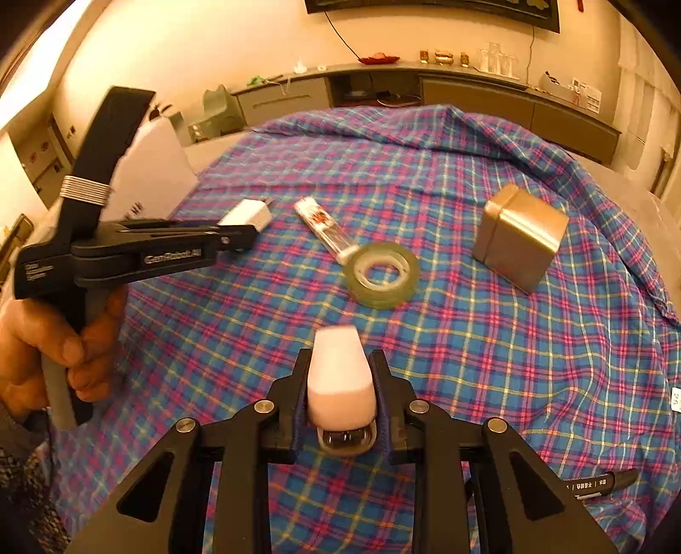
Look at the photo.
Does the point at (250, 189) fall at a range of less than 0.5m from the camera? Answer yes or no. Yes
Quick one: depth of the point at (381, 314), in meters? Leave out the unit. 0.151
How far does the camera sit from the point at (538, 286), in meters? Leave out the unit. 0.140
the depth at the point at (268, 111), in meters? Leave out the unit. 1.271
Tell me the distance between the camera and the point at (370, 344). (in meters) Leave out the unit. 0.141
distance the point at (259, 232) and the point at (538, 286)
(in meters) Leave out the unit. 0.222
